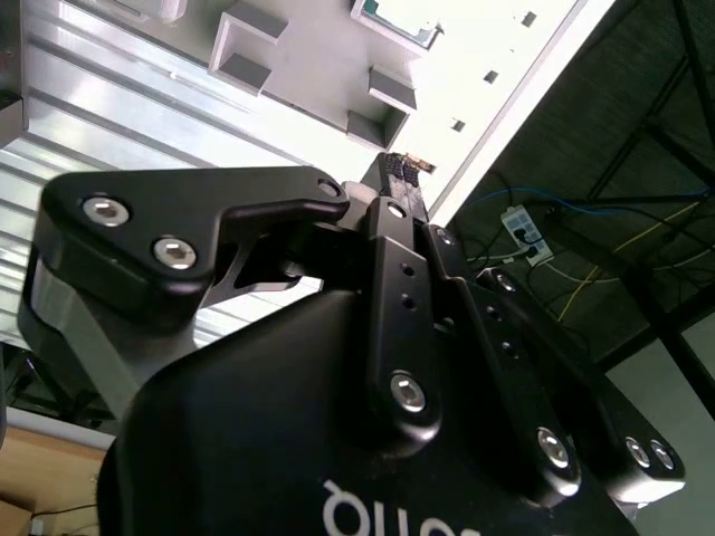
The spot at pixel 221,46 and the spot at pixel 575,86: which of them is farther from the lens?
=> the spot at pixel 575,86
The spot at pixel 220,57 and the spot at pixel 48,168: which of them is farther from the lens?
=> the spot at pixel 48,168
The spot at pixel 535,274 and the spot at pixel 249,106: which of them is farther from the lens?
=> the spot at pixel 535,274
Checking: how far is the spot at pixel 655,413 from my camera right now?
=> 148.1 centimetres
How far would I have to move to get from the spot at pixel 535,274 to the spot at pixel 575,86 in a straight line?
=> 59.1 centimetres
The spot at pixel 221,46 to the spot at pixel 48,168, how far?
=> 21.1 centimetres
